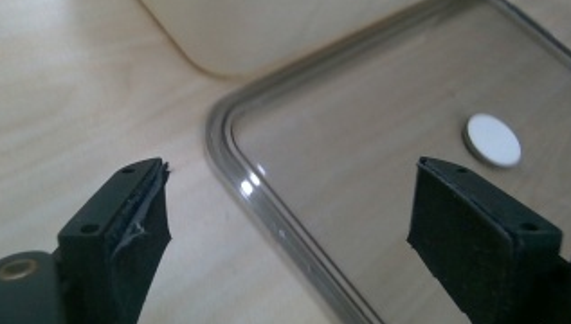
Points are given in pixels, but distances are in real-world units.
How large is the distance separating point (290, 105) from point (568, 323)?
0.536 feet

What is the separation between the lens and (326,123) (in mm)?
216

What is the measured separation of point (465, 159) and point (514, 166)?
0.036m

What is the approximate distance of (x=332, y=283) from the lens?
0.172 metres

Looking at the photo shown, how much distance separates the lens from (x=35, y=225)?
0.467 feet

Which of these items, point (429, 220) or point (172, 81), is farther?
point (172, 81)

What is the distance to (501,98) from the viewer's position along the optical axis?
11.08 inches

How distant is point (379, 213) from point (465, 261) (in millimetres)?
116

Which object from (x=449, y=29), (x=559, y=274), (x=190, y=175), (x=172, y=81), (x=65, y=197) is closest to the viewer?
(x=559, y=274)

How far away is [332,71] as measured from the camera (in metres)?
0.238

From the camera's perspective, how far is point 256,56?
0.200 meters

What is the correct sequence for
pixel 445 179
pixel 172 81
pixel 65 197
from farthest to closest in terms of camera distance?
pixel 172 81
pixel 65 197
pixel 445 179

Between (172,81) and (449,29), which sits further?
(449,29)

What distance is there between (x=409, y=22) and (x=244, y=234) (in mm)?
212

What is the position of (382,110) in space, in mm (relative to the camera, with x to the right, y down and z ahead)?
(57, -30, 236)

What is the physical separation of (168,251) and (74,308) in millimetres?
90

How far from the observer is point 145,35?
0.204 meters

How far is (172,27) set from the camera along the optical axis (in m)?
0.197

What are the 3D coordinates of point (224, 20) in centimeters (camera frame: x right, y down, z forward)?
(-2.7, -6.3, 17.1)

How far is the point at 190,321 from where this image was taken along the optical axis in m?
0.145

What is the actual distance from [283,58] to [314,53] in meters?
0.025

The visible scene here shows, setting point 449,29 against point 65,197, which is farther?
point 449,29

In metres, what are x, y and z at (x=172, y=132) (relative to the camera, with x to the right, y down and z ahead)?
(-0.054, -0.014, 0.182)
